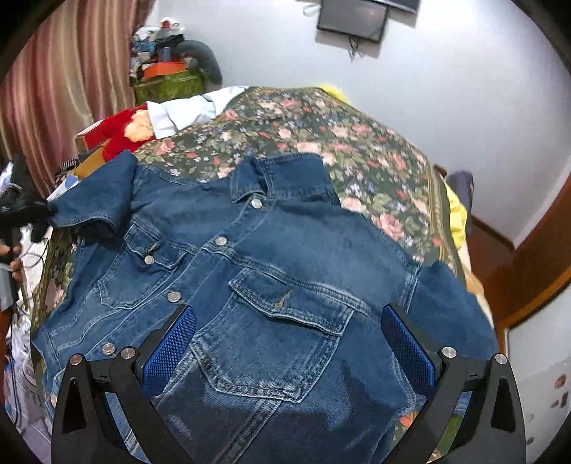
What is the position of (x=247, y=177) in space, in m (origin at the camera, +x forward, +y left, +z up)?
(0.381, 0.073, 0.114)

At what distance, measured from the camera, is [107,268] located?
0.27 metres

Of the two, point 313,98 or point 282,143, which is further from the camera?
point 313,98

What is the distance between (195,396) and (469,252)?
1761 mm

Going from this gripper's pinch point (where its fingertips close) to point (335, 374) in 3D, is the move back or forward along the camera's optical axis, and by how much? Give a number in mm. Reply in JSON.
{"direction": "forward", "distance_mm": 24}

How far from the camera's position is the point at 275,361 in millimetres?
161

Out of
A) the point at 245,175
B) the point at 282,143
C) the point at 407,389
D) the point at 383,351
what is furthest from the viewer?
the point at 282,143

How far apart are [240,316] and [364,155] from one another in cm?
41.6

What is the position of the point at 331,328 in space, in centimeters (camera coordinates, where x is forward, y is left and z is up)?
(19.9, -4.3, -8.5)

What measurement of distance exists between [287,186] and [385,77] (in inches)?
52.13

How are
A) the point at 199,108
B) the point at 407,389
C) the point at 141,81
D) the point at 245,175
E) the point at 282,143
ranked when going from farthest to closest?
1. the point at 141,81
2. the point at 199,108
3. the point at 282,143
4. the point at 245,175
5. the point at 407,389

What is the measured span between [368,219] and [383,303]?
0.14 meters

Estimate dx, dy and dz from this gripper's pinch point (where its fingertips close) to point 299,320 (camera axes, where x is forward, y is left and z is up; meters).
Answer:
(0.071, -0.010, -0.040)

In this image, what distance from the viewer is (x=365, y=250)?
0.28 metres

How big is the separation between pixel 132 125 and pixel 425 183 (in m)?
0.85

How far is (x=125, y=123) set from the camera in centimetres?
47.1

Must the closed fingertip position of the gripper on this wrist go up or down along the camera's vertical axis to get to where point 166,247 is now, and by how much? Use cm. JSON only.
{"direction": "up", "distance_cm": 2.7}

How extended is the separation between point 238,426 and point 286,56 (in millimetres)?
1728

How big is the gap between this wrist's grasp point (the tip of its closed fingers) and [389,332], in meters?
0.06

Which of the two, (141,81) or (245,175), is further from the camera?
(141,81)

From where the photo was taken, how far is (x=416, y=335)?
0.08 metres

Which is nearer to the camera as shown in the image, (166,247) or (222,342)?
(222,342)

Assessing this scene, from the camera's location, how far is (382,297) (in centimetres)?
23.1

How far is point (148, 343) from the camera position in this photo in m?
0.07

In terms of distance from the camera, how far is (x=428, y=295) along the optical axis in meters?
0.21

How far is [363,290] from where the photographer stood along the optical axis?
238mm

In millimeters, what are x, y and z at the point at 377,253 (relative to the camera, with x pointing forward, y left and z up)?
(279, -121, -17)
